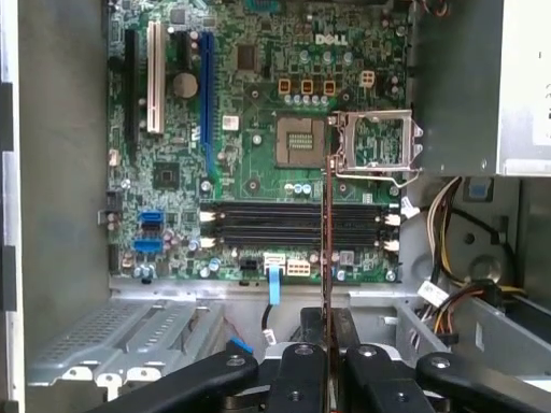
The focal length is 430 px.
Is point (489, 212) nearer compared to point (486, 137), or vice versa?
point (486, 137)

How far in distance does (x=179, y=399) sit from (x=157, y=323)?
225 millimetres

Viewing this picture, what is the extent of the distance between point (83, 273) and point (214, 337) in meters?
0.110

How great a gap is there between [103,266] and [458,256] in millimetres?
303

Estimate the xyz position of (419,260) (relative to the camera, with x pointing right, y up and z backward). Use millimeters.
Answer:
(126, -48, -368)

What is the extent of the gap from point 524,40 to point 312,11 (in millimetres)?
185

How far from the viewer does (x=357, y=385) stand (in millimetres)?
104

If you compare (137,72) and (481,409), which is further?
(137,72)

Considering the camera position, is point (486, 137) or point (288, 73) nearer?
point (486, 137)

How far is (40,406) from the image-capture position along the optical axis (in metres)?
0.236

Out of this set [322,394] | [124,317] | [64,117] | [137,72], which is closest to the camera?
[322,394]

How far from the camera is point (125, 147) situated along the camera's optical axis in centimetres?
35.6

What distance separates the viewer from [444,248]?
36.3 centimetres

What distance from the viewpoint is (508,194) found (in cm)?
36.2

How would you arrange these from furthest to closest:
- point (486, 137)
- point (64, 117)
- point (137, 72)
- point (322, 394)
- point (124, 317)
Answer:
point (137, 72) → point (124, 317) → point (64, 117) → point (486, 137) → point (322, 394)

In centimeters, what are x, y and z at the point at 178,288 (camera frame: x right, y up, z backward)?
(-8.5, -7.2, -37.4)

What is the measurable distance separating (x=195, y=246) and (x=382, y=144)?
17.7 cm

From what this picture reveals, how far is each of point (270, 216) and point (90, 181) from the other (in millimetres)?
143

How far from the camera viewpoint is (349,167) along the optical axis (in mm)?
345

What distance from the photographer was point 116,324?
1.018 ft

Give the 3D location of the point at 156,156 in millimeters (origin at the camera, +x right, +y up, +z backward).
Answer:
(-98, 41, -357)

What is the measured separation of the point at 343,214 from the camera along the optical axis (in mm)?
351

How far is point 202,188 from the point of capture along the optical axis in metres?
0.356
